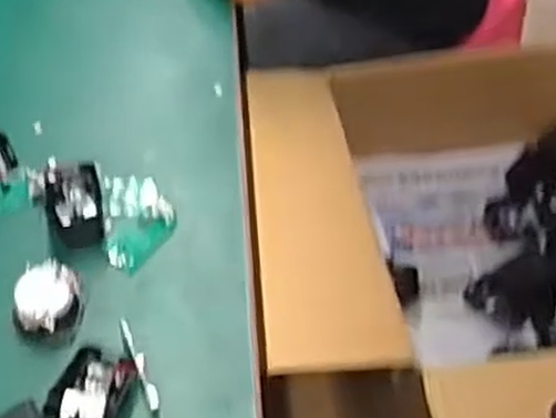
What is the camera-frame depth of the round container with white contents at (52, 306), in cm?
61.3
